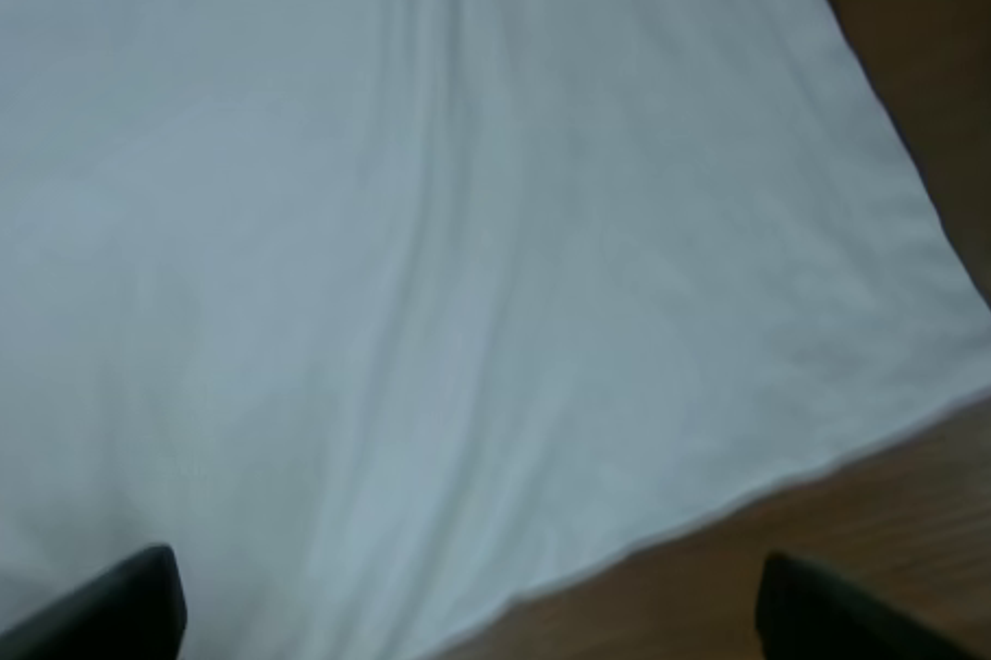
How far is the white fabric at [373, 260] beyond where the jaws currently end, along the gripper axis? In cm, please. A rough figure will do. Something like 24 cm.
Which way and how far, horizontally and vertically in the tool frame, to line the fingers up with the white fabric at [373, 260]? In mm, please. It's 53 mm left and 38 mm down.
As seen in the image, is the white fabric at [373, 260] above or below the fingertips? The white fabric at [373, 260] appears above the fingertips in the image.
